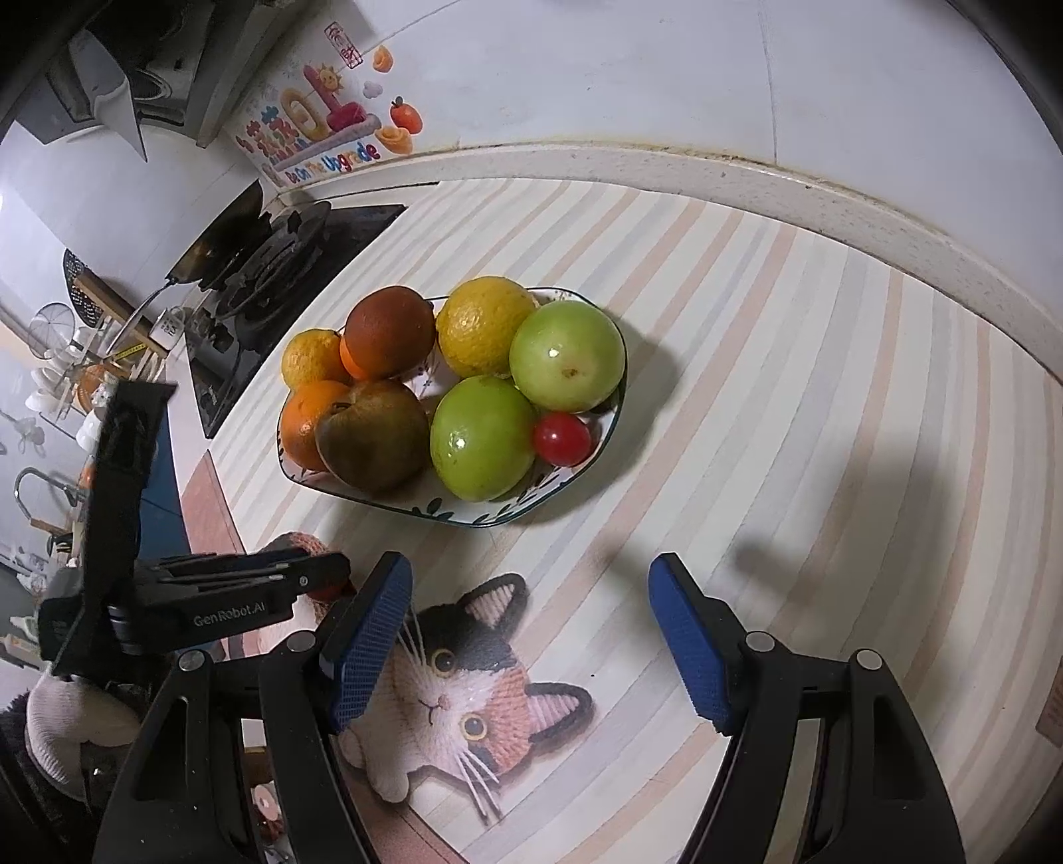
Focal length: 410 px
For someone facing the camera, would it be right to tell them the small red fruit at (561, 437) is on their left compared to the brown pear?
yes
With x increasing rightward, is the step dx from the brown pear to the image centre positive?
yes
